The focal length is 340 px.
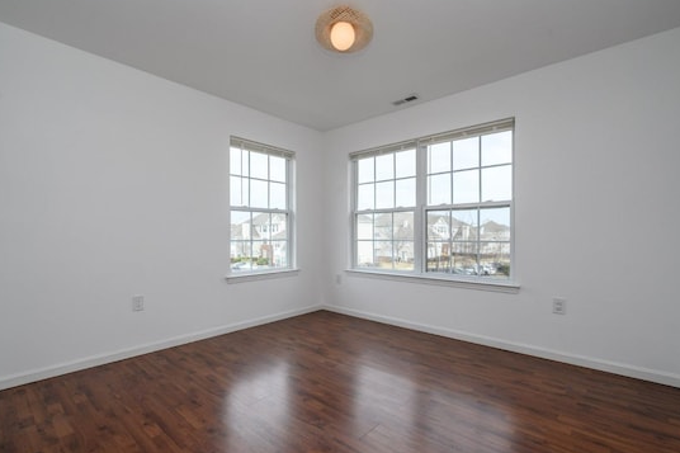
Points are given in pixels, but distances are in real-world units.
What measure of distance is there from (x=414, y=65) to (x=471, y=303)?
2.39 m

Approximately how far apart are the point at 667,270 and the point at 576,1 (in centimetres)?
204

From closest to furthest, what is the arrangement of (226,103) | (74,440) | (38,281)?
1. (74,440)
2. (38,281)
3. (226,103)

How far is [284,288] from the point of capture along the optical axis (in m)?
4.42

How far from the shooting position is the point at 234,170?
3.96m

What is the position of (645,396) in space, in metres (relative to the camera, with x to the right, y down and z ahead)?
(2.12, 1.19, 2.39)

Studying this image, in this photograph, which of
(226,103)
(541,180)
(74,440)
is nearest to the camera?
(74,440)

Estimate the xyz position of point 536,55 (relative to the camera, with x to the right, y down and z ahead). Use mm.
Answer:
(1643, -1435, 2961)

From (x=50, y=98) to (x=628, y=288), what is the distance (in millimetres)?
4808

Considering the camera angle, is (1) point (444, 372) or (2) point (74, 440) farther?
(1) point (444, 372)

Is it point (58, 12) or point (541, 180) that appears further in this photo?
point (541, 180)

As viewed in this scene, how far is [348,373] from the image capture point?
269 centimetres

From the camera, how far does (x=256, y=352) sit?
124 inches

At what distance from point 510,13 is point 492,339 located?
2778mm

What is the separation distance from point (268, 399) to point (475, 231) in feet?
8.58

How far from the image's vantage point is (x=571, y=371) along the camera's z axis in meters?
2.81

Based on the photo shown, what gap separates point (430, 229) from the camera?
4.01m

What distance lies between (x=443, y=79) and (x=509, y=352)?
269 centimetres

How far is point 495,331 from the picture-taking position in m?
3.37

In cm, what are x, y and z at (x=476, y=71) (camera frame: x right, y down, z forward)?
(125, -142, 322)

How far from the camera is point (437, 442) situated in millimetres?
1817

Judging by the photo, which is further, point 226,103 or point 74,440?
point 226,103

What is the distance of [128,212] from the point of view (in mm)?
3005
